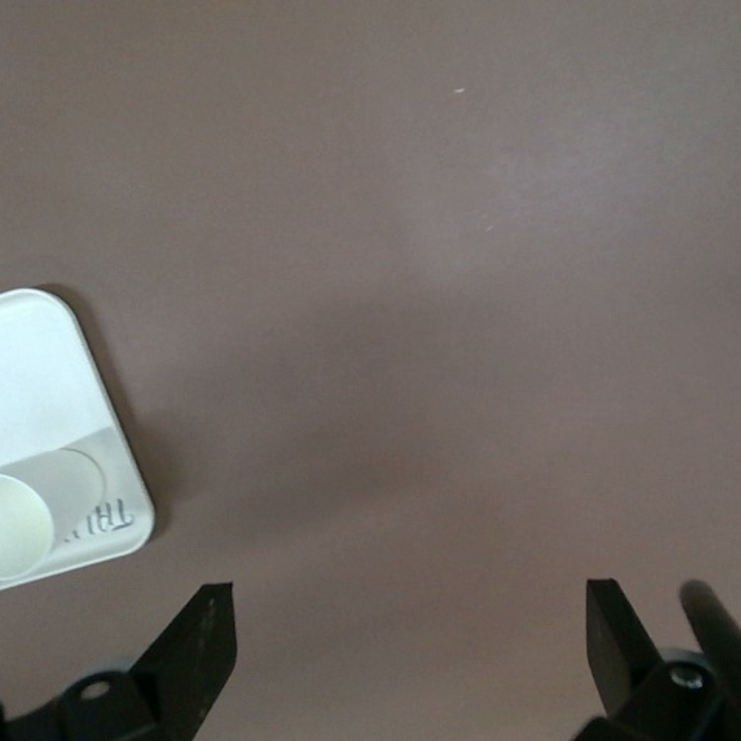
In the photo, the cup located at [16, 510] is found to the left of the gripper.
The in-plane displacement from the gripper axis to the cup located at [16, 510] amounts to 295 mm to the left and 67 mm down.
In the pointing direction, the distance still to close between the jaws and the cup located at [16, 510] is 254 mm.
